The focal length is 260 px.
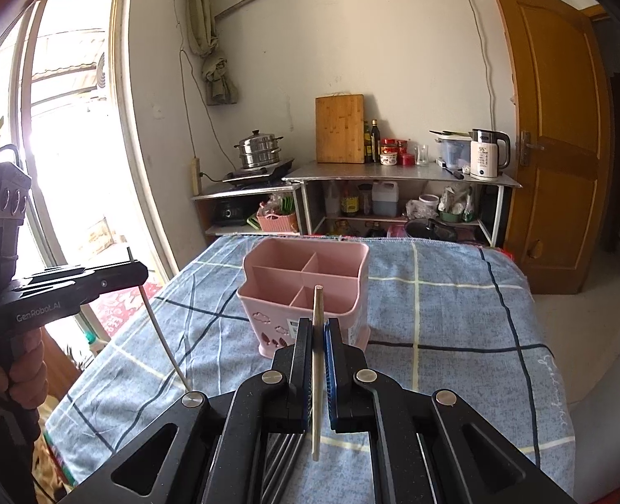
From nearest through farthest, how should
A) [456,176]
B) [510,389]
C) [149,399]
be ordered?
[510,389] → [149,399] → [456,176]

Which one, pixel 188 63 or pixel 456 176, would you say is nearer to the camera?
pixel 456 176

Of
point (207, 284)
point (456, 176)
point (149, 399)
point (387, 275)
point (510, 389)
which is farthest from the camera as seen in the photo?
point (456, 176)

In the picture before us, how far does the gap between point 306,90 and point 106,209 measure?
10.865 feet

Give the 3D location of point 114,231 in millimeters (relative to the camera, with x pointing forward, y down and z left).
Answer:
(3067, -353, 2981)

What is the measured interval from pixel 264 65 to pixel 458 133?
1308mm

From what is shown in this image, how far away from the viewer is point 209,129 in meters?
1.51

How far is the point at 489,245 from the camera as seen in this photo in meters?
1.11

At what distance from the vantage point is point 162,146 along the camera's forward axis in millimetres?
1210

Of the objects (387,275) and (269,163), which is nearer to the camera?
(387,275)

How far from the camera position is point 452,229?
1193mm

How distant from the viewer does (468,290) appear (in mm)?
388

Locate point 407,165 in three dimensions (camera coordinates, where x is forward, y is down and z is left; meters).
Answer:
(1.314, -0.491, -0.548)

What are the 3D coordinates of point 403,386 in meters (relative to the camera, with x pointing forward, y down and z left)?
(0.258, 0.158, -0.111)

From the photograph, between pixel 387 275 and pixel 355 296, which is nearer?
pixel 355 296

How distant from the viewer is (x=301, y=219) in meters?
1.37

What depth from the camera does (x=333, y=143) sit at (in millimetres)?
1485

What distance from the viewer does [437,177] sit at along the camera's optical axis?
3.433ft

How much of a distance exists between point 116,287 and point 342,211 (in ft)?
5.01

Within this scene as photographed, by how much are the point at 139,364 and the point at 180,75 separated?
1634mm

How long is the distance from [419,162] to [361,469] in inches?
57.74

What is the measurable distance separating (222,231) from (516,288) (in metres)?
1.57

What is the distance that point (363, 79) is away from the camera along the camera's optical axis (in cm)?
128.2
